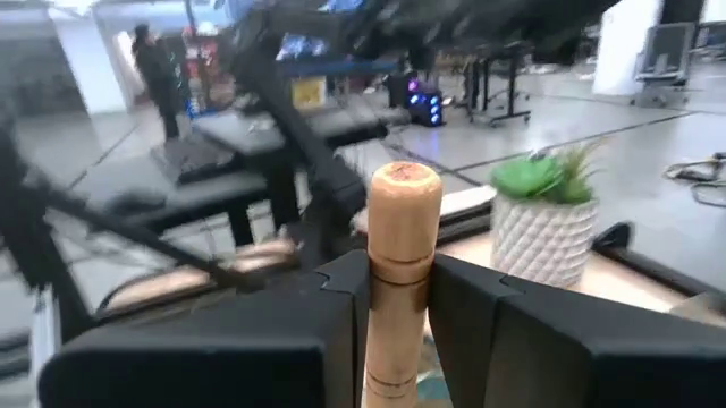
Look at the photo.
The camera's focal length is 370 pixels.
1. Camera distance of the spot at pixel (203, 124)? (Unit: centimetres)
~118.6 cm
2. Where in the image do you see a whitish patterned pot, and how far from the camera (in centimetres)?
(542, 221), 46.8 cm
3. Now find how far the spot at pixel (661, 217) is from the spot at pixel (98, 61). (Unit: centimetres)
~551.9 cm
